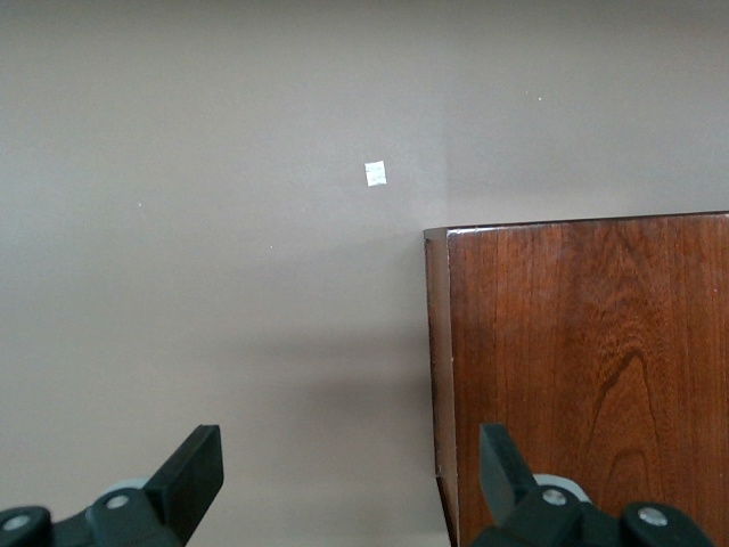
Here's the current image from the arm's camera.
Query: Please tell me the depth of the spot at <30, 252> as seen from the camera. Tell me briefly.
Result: It's 0.585 m away.
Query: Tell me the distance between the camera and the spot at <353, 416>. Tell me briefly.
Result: 0.596 m.
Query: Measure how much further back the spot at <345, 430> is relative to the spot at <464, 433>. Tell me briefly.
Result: My estimate is 0.215 m.
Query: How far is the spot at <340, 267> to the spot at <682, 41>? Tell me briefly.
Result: It's about 0.515 m.
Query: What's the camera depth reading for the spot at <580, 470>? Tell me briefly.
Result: Its depth is about 0.384 m.
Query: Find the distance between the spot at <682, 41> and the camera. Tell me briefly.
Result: Depth: 0.548 m.
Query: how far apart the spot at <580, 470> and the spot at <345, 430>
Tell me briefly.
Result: Estimated: 0.307 m.
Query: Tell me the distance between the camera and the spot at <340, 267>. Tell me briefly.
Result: Depth: 0.580 m.
